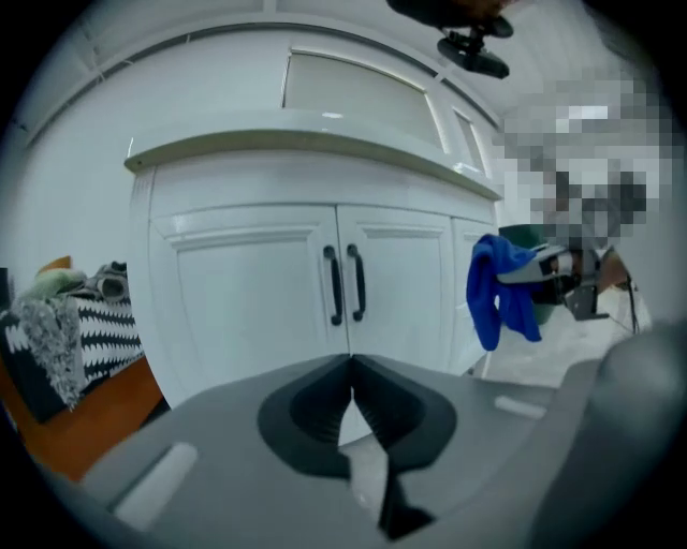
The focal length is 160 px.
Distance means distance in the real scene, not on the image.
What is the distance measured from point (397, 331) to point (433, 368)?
0.185 metres

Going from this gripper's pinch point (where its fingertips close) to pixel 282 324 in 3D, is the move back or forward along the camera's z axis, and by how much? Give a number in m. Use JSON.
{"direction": "forward", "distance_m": 0.112}

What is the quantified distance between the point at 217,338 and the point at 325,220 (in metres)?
0.238

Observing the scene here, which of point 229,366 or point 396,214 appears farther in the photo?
point 396,214

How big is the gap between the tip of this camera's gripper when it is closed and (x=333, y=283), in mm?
140

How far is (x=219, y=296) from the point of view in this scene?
0.188 meters

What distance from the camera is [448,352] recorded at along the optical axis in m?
0.368

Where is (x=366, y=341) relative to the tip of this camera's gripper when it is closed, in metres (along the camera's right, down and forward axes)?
(0.028, 0.067, 0.162)

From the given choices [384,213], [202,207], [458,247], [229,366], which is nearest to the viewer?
[202,207]

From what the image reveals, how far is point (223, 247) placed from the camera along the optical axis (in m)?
0.189

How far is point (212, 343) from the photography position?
18.2 centimetres

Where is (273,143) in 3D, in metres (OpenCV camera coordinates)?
(-0.107, -0.193, 0.188)

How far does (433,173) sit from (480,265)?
251 millimetres

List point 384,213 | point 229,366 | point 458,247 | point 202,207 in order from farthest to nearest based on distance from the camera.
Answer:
point 458,247 > point 384,213 > point 229,366 > point 202,207

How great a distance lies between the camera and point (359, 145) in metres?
0.224

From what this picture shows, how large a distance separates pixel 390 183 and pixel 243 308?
32.3 cm

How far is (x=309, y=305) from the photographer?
0.773 ft

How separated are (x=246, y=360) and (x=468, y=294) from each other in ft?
1.155

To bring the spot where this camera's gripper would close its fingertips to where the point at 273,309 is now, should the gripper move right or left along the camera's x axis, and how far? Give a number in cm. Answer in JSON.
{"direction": "left", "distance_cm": 11.2}

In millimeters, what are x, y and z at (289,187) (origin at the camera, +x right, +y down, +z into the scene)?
(-83, -127, 213)

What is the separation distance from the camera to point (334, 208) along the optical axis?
0.243 m

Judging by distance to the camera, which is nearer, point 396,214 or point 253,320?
point 253,320

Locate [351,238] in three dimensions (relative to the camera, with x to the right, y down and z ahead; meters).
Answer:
(0.009, -0.056, 0.253)

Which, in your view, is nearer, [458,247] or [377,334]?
[377,334]

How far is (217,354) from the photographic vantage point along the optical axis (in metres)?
0.185

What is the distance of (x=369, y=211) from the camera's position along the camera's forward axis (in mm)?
263

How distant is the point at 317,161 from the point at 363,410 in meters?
0.309
